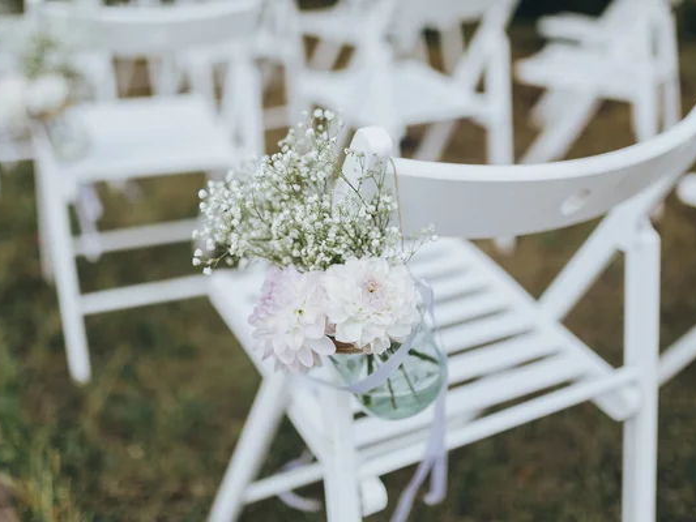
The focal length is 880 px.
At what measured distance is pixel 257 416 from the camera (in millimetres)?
1404

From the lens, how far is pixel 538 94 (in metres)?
4.50

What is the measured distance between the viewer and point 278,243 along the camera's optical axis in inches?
39.5

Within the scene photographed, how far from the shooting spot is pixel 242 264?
1103 millimetres

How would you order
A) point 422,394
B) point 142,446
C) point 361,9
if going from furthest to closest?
point 361,9 > point 142,446 > point 422,394

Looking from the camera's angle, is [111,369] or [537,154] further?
[537,154]

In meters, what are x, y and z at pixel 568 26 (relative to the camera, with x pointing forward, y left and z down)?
(2.99, -0.74, -0.79)

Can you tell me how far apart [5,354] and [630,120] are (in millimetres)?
2872

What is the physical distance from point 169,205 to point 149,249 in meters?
0.39

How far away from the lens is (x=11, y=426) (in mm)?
1927

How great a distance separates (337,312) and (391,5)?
1665 mm

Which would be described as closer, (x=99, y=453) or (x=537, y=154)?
(x=99, y=453)

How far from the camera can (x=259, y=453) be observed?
1468 millimetres

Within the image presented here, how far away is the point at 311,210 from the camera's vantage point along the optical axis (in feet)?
3.21

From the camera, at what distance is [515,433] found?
1976 mm

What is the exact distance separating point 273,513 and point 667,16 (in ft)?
6.99

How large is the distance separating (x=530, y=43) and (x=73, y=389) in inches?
166

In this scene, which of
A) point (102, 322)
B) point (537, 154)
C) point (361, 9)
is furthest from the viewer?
point (361, 9)

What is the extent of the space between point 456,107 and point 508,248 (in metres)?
0.50

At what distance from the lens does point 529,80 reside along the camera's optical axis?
302 cm

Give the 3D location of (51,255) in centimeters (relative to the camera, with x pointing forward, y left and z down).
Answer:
(261, 88, -2)

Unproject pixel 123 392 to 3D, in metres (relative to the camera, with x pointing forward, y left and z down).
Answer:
(2.16, 0.55, 0.32)
